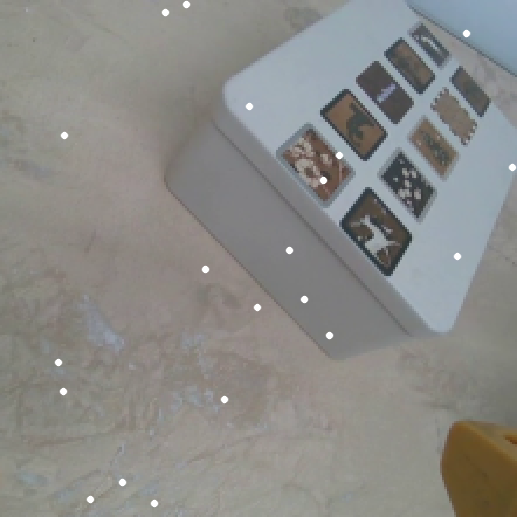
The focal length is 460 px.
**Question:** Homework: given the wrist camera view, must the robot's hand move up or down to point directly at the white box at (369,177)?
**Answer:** up

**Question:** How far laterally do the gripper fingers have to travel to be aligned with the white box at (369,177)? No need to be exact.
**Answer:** 0.09 metres to the right

